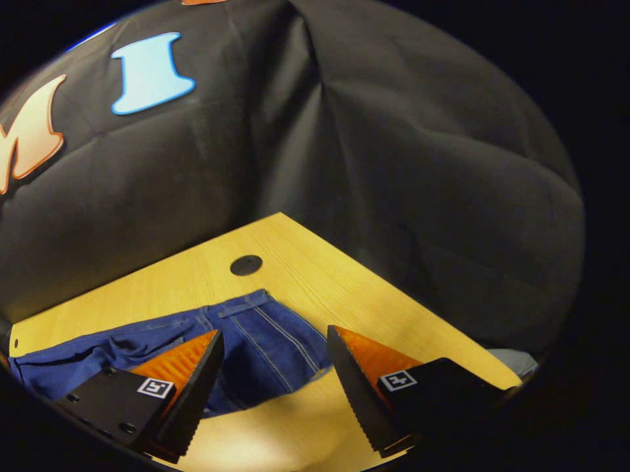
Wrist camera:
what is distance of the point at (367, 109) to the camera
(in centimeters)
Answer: 46.7 centimeters
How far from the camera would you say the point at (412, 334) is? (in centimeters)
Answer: 19.1 centimeters
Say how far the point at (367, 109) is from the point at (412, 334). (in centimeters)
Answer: 58.2 centimeters
